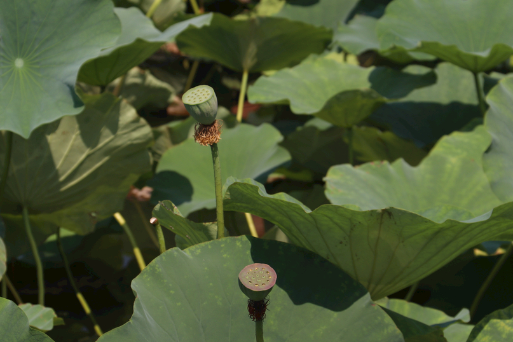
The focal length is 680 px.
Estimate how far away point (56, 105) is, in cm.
163.8
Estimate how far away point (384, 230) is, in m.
1.324
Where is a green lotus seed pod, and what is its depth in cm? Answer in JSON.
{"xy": [201, 103], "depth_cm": 111.7}
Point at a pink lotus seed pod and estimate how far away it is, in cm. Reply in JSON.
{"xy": [257, 280], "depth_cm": 99.8}
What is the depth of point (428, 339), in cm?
149.9
